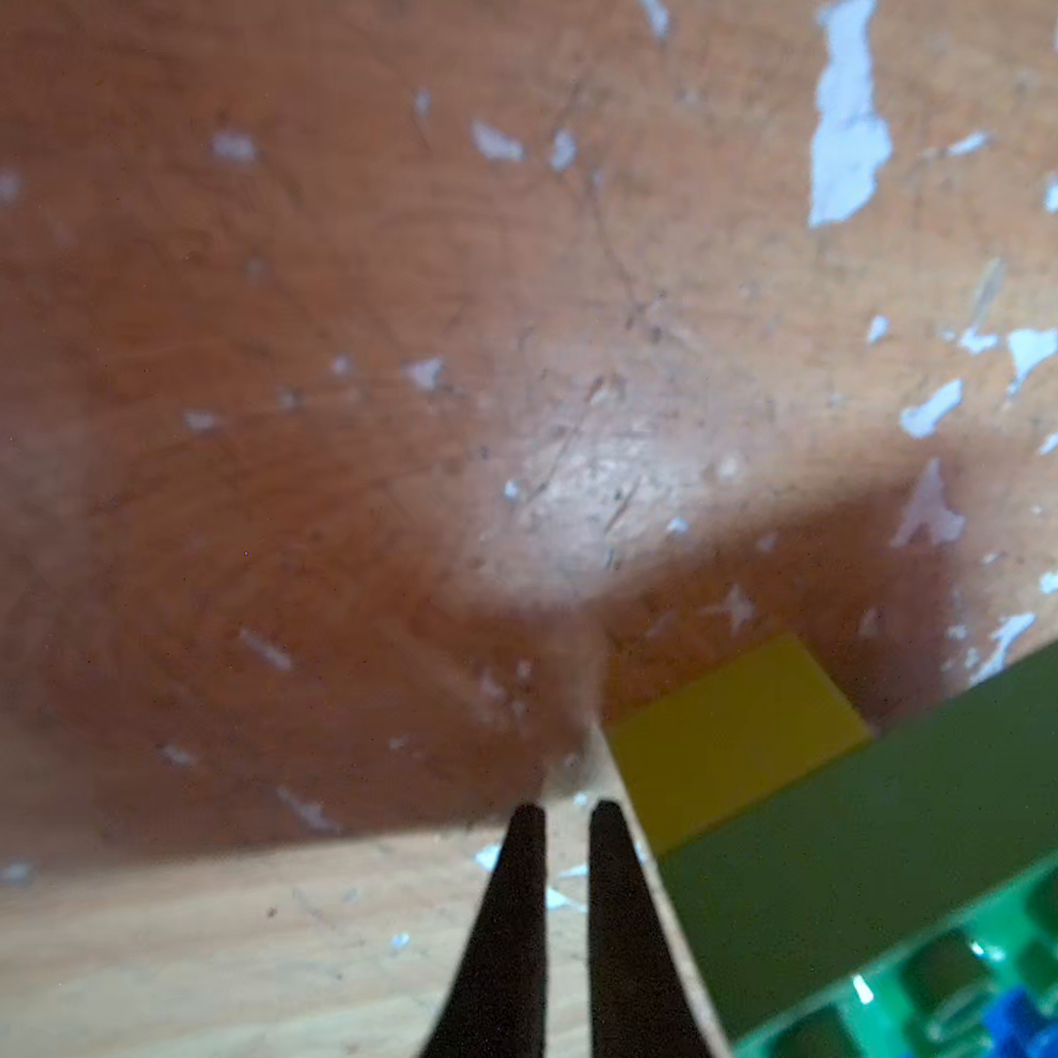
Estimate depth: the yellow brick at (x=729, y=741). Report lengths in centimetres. 9.2
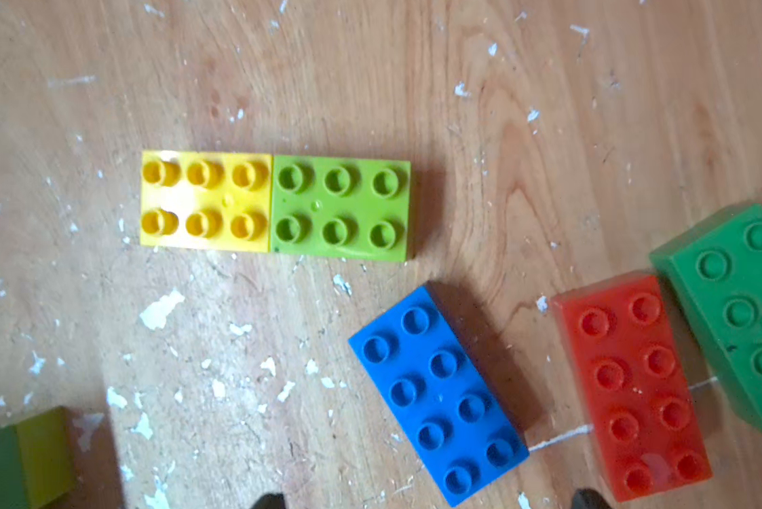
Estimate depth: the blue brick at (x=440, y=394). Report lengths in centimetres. 15.6
